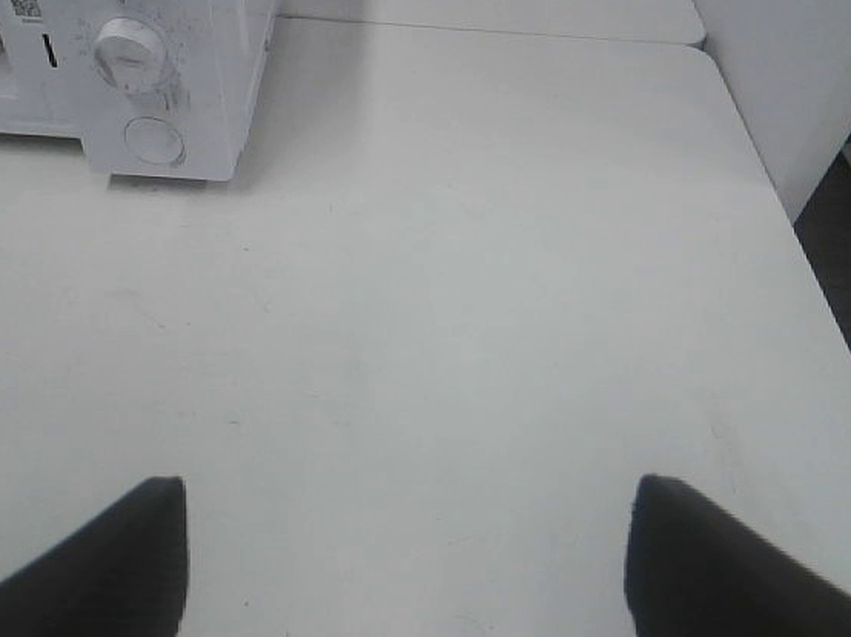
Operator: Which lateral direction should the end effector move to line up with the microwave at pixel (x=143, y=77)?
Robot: left
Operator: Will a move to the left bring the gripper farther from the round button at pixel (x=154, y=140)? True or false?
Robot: False.
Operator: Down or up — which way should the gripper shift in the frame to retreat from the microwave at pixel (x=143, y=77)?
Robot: down
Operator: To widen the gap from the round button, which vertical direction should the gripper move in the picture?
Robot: down
